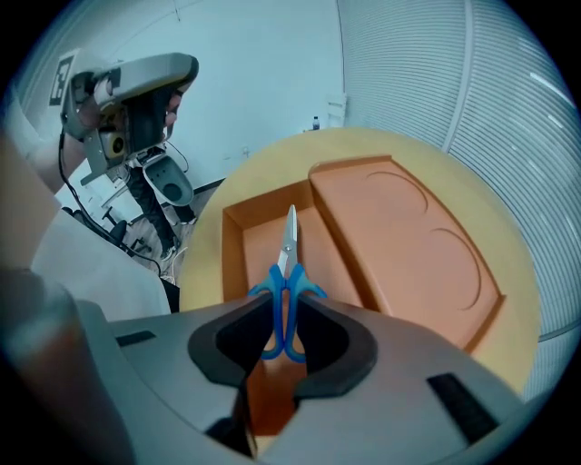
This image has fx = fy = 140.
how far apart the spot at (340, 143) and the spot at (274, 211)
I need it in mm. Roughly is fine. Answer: 379 mm
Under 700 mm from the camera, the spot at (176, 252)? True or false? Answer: false
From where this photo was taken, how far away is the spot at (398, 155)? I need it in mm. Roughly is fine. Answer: 337 mm
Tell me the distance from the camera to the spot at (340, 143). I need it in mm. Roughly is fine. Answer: 401 mm
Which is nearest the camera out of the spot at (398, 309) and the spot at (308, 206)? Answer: the spot at (398, 309)
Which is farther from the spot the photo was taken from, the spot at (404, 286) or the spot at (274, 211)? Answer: the spot at (274, 211)
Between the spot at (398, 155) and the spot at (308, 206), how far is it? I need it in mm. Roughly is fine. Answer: 391 mm
